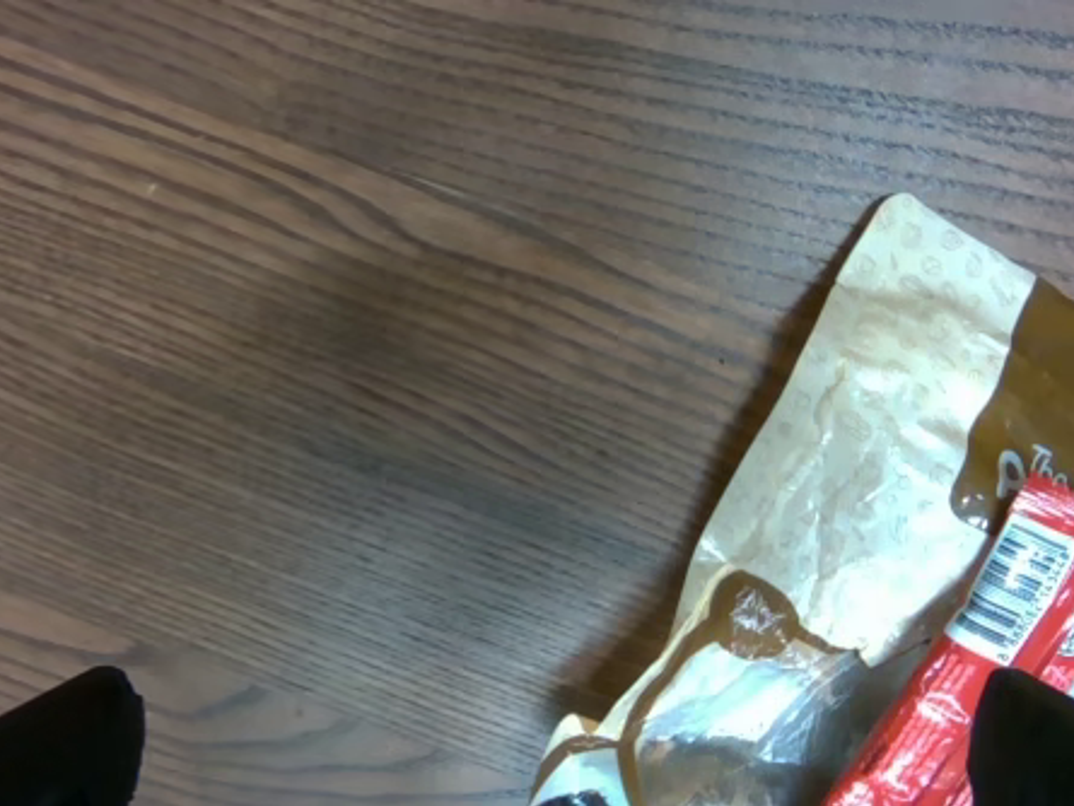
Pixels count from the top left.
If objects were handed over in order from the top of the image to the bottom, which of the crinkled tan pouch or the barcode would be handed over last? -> the barcode
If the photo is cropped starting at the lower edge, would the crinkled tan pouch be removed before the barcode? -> no
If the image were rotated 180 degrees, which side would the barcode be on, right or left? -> left
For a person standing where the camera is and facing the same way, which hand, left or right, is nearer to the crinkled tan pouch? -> right
